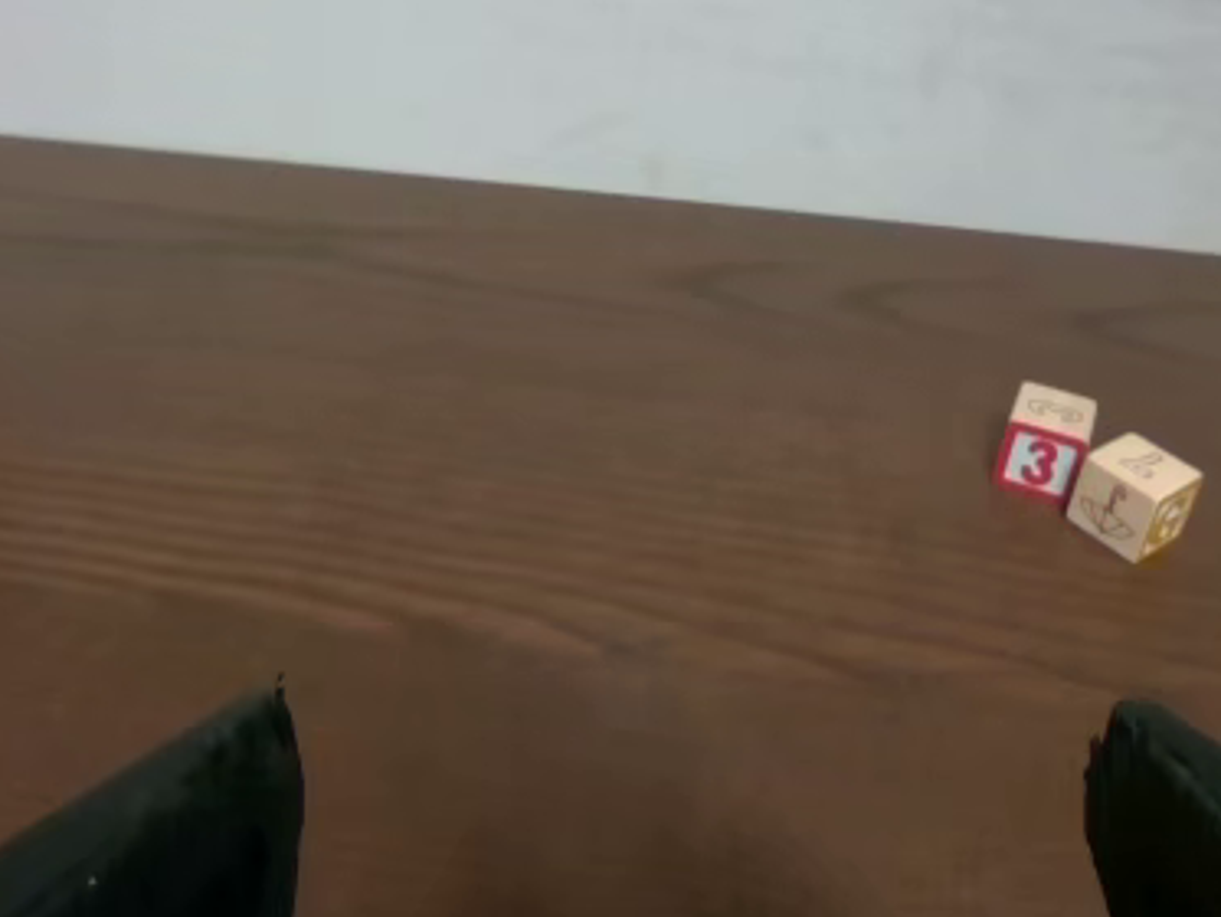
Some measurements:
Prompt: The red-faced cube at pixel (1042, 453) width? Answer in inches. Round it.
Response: roughly 1 inch

